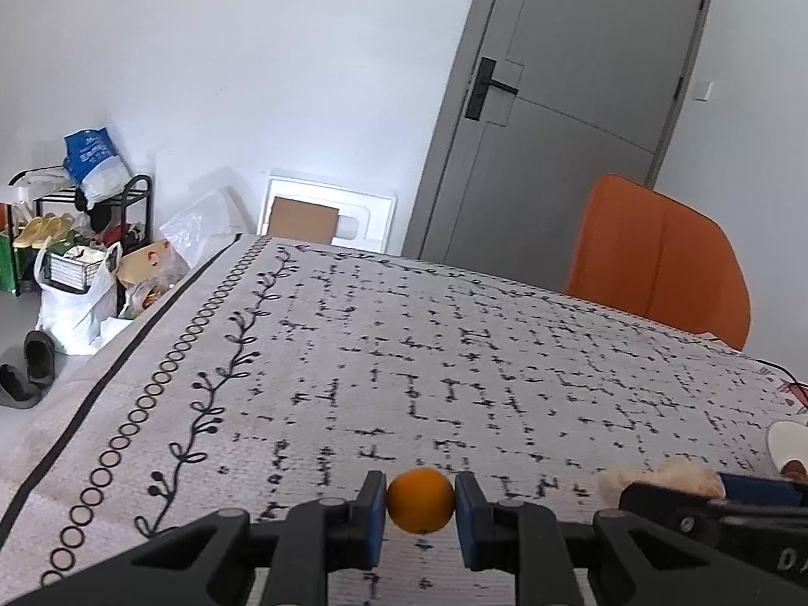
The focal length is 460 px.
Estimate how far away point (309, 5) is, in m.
1.149
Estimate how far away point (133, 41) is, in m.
1.099
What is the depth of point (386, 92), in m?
1.354
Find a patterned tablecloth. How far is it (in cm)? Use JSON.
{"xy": [458, 380], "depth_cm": 29.0}
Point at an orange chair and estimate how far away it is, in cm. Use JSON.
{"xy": [657, 263], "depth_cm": 77.0}
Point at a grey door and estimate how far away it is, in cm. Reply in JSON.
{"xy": [564, 95], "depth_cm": 136.9}
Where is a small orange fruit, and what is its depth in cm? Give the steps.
Position in the image: (419, 499)
Endpoints: (420, 467), (420, 534)
Size in pixels = 534 - 467 = 67 px
Real size ~ 2.0 cm
Distance from the camera = focal length * real size / size in pixels = 460 * 2.0 / 67 = 13.7 cm
